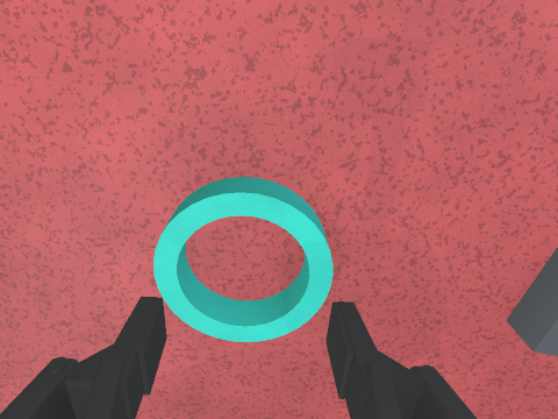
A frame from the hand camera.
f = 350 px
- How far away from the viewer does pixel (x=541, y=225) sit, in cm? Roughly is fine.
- 22 centimeters
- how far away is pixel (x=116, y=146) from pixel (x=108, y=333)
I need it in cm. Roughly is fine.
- 14 centimeters
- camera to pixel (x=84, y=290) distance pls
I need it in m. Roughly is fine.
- 0.23 meters
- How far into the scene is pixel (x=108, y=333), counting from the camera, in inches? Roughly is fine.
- 10 inches
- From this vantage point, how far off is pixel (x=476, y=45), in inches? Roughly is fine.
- 7 inches
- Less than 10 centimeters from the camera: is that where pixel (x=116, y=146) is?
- no
